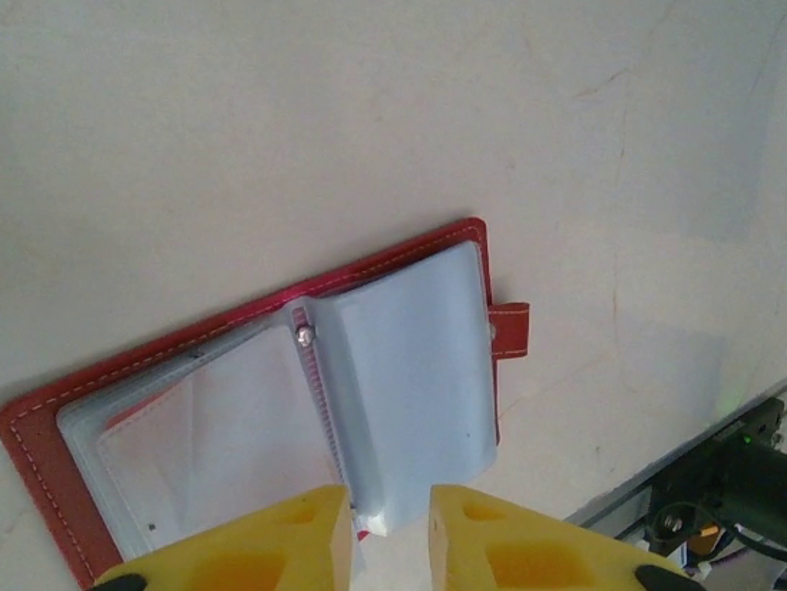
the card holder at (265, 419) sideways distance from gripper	left by 1.4 inches
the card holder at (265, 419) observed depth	6.4 inches
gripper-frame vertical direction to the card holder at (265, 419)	down
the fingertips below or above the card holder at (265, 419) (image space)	below
